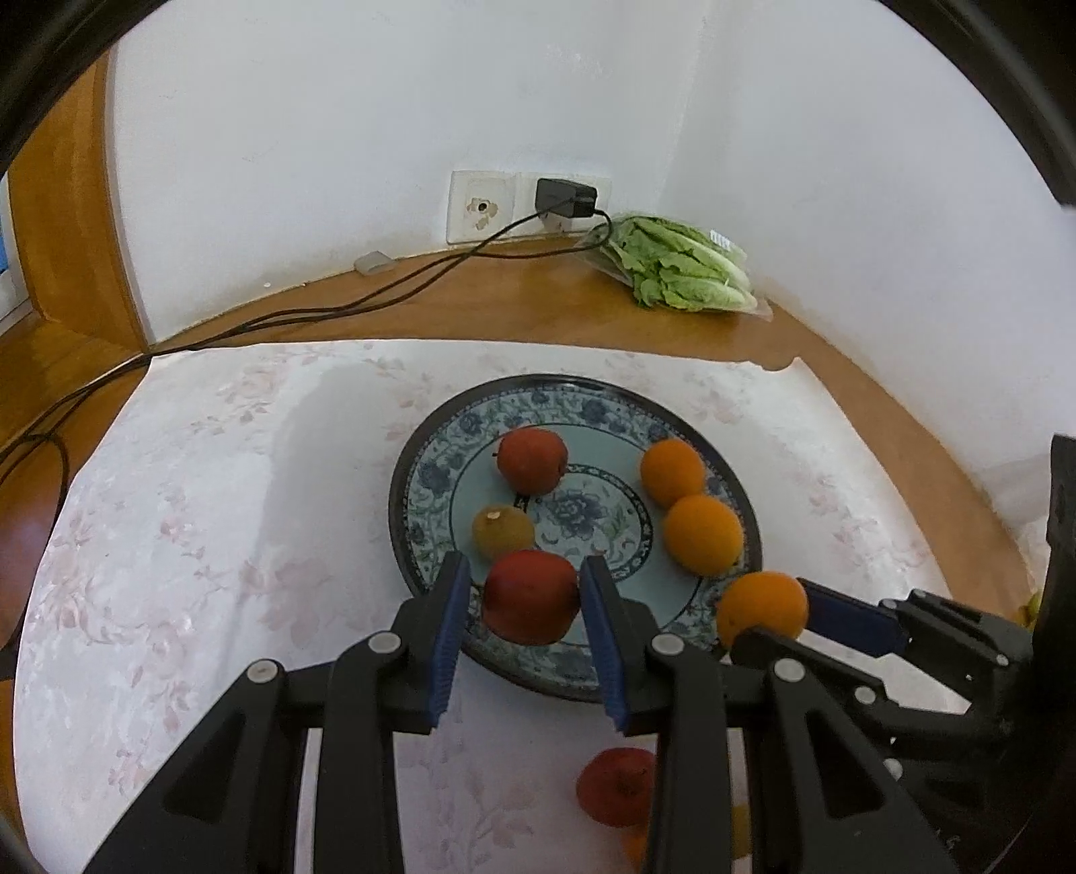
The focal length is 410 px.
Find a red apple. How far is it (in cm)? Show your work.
Pixel: (533, 460)
Edge pixels: (496, 453), (565, 471)
Size in the image = √((565 − 496)² + (471 − 453)²) = 71 px
True size ≈ 3.1 cm
Distance from the camera = focal length × true size ÷ size in the image = 410 × 3.1 ÷ 71 = 17.9 cm
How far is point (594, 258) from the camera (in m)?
0.395
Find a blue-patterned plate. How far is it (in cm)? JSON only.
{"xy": [404, 511], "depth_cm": 16.4}
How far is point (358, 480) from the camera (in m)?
0.190
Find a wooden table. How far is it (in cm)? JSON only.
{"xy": [471, 302], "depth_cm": 34.0}
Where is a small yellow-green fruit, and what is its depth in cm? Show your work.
Pixel: (503, 532)
Edge pixels: (472, 541), (530, 519)
Size in the image = √((530 − 472)² + (541 − 519)²) = 62 px
True size ≈ 2.4 cm
Distance from the camera = focal length × true size ÷ size in the image = 410 × 2.4 ÷ 62 = 15.9 cm
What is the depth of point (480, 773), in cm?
11.3
